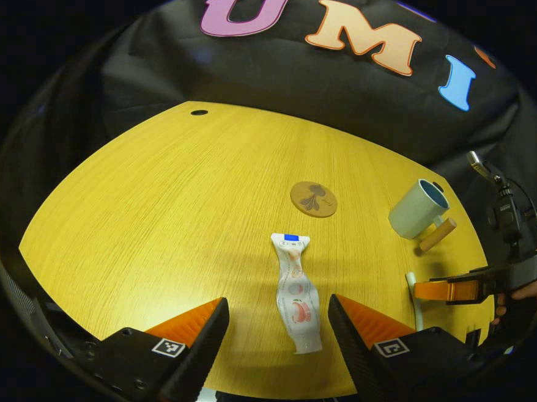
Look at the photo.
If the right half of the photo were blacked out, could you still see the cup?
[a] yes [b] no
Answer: b
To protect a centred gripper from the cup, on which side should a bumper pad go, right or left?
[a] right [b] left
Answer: a
